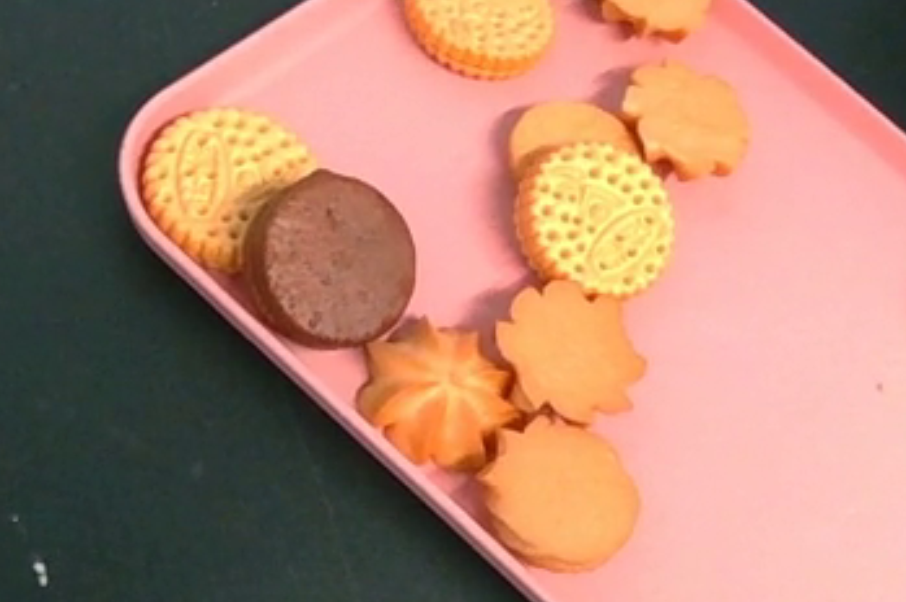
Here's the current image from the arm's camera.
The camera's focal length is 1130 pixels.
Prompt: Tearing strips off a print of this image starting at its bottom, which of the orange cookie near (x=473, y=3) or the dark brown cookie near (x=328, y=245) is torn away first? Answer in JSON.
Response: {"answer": "the dark brown cookie"}

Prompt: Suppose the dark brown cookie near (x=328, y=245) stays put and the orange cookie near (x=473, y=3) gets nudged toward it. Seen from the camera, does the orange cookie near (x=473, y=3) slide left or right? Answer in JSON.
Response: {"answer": "left"}

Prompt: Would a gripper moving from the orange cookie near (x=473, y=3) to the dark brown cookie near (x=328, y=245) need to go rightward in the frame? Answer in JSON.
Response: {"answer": "no"}

